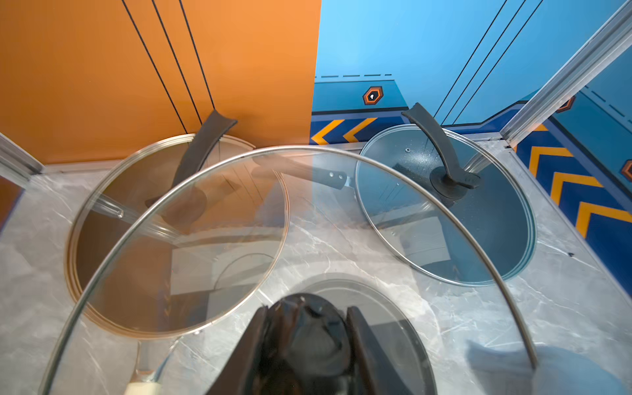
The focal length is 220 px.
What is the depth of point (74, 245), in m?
0.30
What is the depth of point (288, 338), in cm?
7.2
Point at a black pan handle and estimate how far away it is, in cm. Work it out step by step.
Location: (420, 117)
Opposite edges: (409, 109), (470, 188)
Span in pixels = √((470 - 409)² + (188 - 109)²) = 100 px
Real span ≈ 14.9 cm
Distance from the camera = focal length · real span / span in pixels = 220 · 14.9 / 100 = 32.8 cm
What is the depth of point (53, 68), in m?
0.35
